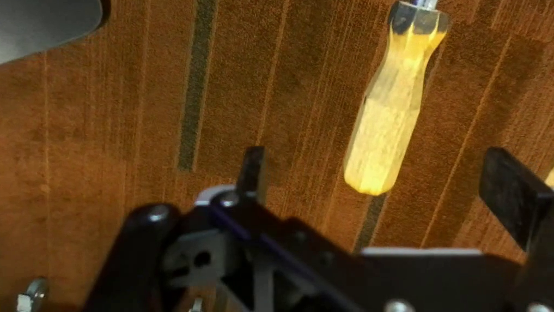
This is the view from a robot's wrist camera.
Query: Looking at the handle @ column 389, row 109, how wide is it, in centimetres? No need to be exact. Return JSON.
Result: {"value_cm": 3}
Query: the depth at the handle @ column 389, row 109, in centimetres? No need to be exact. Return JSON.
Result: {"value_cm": 24}
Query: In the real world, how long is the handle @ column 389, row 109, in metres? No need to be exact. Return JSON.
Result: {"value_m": 0.12}
